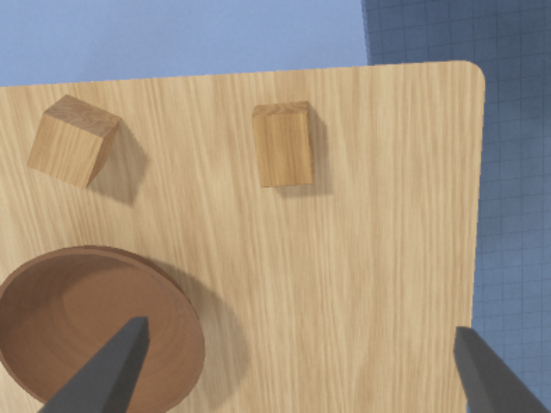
Hand cam up/down from the gripper axis for the spot at pixel (x=31, y=4)	up
the bowl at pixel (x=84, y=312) distance (gripper tips) (centimeters)	28
L/R of the spot at pixel (x=31, y=4) w.r.t. gripper	left
gap fingertips the block at (x=283, y=144) (centimeters)	18
left or right from the gripper to the block at (x=73, y=142)	left
